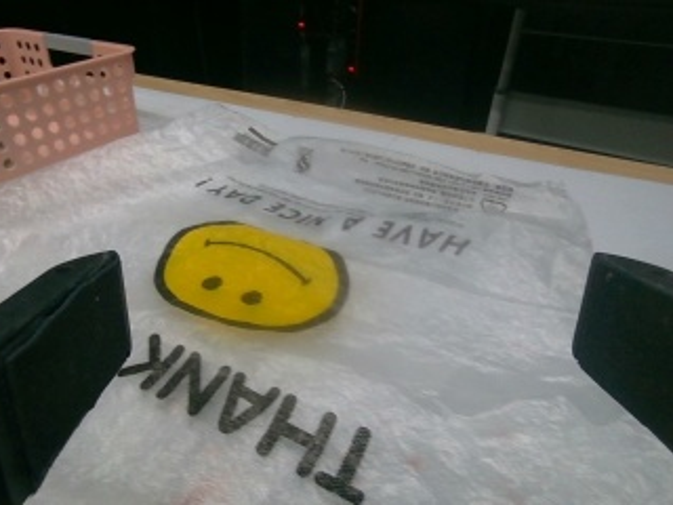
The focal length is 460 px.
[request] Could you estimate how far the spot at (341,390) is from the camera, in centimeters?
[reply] 20.0
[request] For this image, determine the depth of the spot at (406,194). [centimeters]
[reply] 32.7
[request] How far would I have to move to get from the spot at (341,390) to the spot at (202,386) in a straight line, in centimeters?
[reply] 6.2
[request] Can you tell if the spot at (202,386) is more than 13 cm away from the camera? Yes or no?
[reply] Yes
